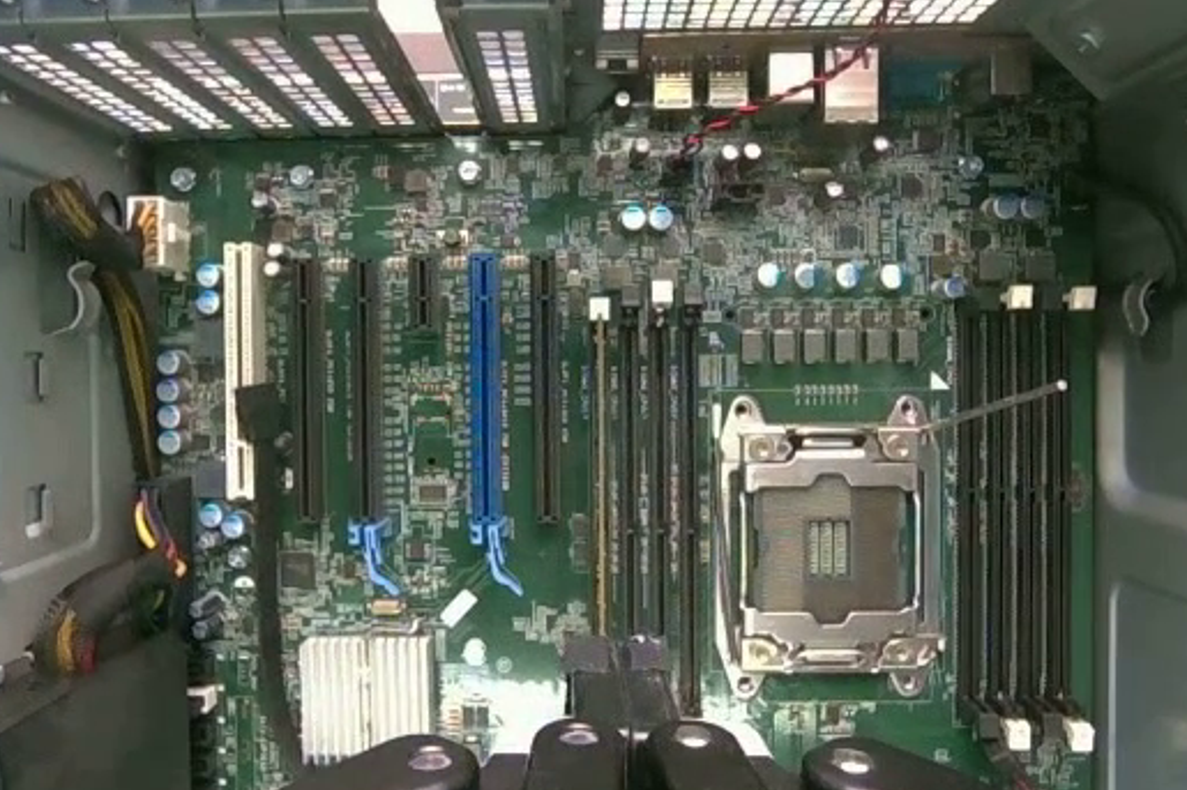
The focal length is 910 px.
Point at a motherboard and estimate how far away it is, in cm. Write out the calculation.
Location: (609, 381)
Endpoints: (160, 445), (1091, 445)
Size in pixels = 1091 - 160 = 931 px
True size: about 31.6 cm
Distance = focal length * true size / size in pixels = 910 * 31.6 / 931 = 30.9 cm
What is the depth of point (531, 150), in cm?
31.1
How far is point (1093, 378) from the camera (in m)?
0.31
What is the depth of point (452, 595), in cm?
31.3
